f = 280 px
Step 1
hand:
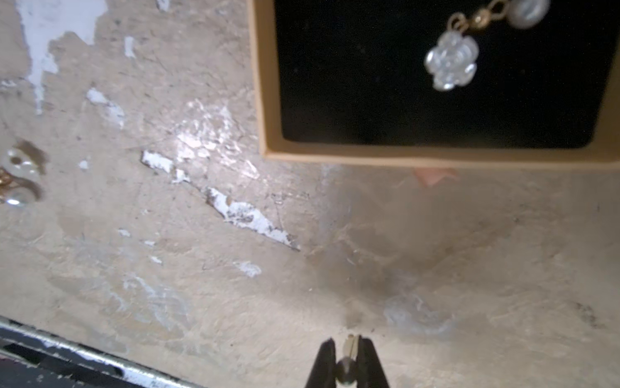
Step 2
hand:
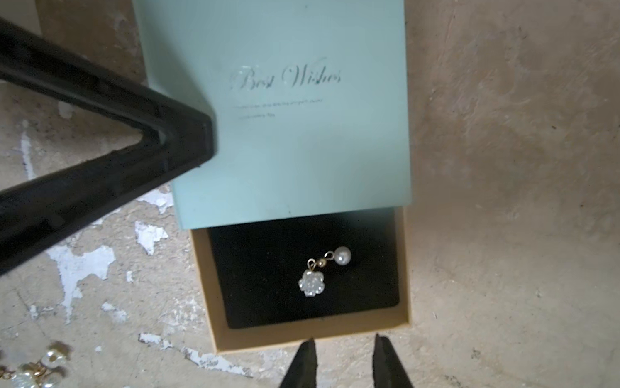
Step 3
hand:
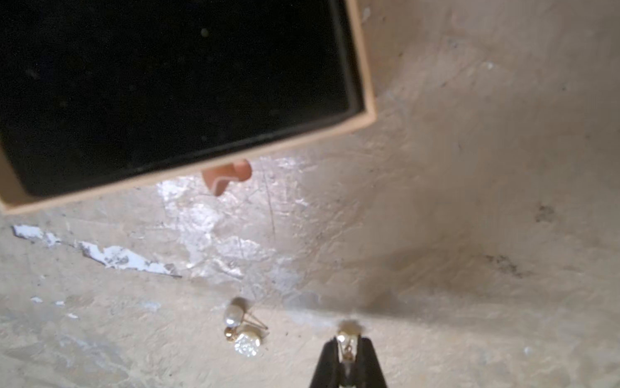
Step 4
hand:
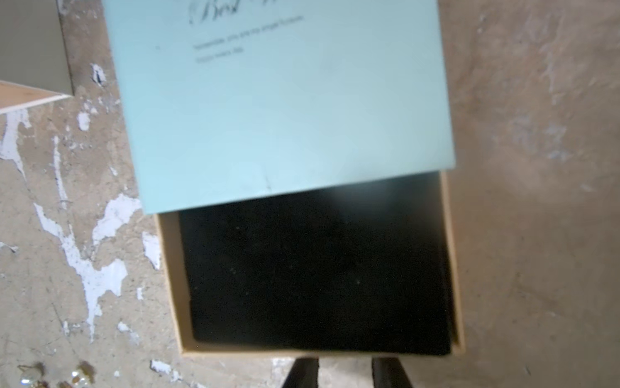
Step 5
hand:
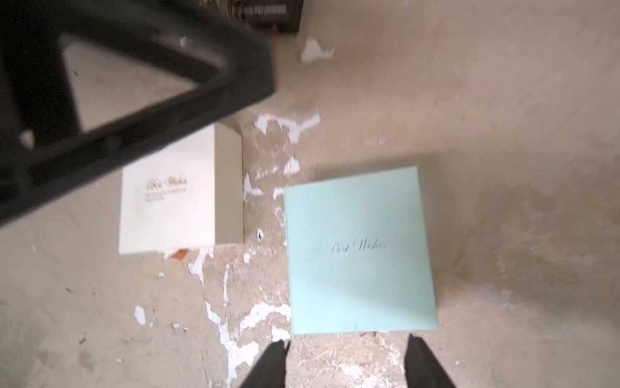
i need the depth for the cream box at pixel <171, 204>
Close to 23.4 cm.
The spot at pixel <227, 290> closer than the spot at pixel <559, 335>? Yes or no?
No.
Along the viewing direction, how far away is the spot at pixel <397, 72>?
The spot at pixel <397, 72> sits about 21.9 cm away.
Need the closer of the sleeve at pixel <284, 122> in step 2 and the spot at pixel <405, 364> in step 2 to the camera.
The sleeve at pixel <284, 122> in step 2, I think.
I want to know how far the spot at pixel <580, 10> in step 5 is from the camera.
Close to 17.7 cm.
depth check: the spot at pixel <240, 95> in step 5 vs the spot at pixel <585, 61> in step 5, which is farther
The farther one is the spot at pixel <585, 61> in step 5.
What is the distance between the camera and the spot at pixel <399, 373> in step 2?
It's about 7.3 cm away.
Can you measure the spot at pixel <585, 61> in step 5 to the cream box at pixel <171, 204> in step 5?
Around 31.7 cm, point to point.
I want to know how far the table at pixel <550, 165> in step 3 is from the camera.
It's about 7.9 cm away.
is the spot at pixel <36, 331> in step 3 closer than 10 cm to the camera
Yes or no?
No.
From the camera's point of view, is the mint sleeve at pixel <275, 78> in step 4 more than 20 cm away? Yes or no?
No.
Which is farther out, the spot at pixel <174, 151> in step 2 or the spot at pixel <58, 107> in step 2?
I think the spot at pixel <58, 107> in step 2.
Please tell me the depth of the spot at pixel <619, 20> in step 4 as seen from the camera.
It's roughly 7.7 cm from the lens.
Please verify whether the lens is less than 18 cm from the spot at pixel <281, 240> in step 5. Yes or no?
No.
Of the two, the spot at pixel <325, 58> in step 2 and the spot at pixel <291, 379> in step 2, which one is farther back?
the spot at pixel <325, 58> in step 2
